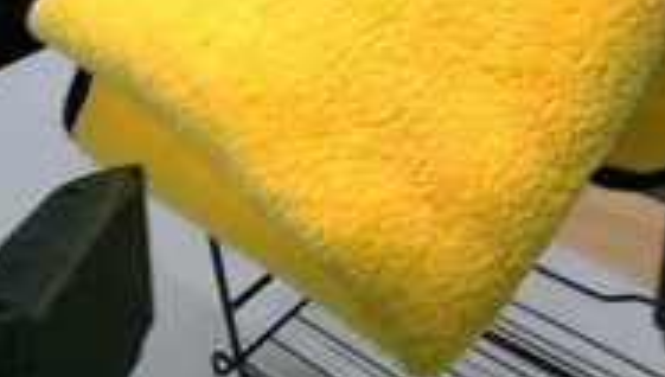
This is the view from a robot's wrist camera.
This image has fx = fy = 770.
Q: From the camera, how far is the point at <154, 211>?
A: approximately 0.50 metres
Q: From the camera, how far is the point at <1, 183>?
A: approximately 0.53 metres
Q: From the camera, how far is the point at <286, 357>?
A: approximately 0.40 metres
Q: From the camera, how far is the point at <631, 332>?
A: approximately 0.40 metres
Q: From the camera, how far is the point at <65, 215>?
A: approximately 0.09 metres
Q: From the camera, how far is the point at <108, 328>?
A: approximately 0.08 metres
